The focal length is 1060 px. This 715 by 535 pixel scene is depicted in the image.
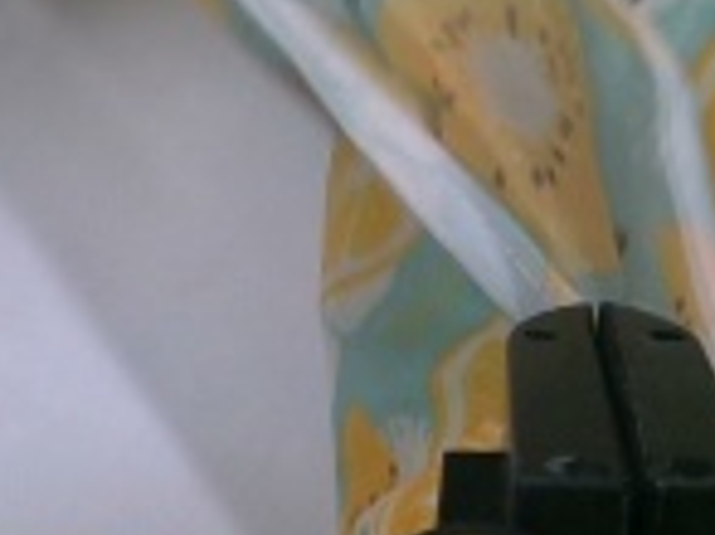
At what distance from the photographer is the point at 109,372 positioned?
183 millimetres

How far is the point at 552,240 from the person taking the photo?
0.131m

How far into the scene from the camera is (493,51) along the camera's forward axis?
0.487ft

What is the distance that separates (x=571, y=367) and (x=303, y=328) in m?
0.099

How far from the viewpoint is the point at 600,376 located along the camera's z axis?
3.47 inches

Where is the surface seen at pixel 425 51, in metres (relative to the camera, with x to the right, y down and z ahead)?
(0.010, -0.029, 0.145)

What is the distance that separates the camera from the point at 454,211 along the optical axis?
0.122 metres

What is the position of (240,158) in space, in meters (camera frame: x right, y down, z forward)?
(-0.021, -0.021, 0.207)

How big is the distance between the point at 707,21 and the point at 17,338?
0.143 metres

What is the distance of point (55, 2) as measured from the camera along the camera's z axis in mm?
237

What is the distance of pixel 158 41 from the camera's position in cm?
22.8

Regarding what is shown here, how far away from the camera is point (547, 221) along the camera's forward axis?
0.132 m

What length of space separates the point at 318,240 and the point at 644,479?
126 mm

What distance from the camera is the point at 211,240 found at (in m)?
0.196

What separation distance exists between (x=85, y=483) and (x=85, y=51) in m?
0.097

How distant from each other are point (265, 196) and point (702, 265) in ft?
0.266

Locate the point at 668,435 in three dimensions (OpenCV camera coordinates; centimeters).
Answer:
(2.3, 1.2, 7.6)

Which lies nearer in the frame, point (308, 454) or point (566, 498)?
point (566, 498)

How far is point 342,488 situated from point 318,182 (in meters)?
0.062
